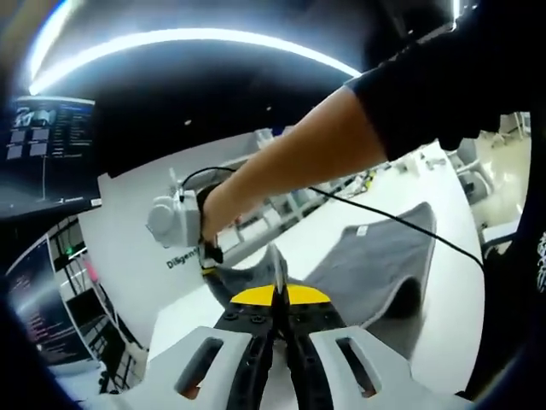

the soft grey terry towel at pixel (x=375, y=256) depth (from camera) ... 1.2 ft
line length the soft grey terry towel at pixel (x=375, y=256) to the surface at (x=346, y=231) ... 0.8 ft
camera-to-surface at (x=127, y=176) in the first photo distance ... 7.0 ft
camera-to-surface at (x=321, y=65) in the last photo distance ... 8.5 ft
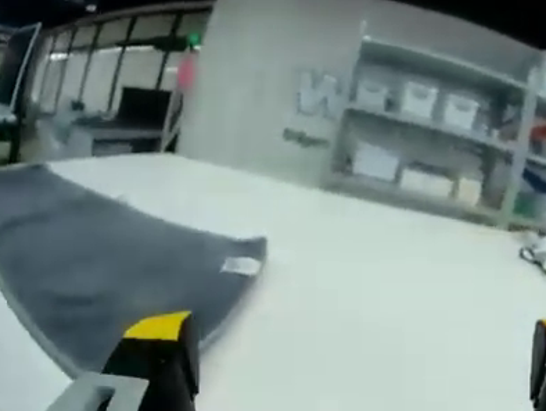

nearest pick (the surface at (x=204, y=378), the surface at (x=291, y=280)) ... the surface at (x=204, y=378)
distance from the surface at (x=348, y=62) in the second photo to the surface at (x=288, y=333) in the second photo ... 9.2 ft
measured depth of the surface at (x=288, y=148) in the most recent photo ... 9.3 ft
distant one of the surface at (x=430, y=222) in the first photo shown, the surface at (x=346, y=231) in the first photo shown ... the surface at (x=346, y=231) in the first photo shown
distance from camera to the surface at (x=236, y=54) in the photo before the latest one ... 5.5 ft
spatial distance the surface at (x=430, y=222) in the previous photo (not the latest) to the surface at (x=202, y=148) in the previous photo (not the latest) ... 11.2 ft
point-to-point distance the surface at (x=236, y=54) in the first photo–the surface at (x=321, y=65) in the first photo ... 5.9 ft
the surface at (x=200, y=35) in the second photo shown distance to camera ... 11.3 ft
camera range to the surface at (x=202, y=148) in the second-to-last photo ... 10.0 ft
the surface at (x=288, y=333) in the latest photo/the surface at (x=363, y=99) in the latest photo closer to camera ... the surface at (x=288, y=333) in the latest photo
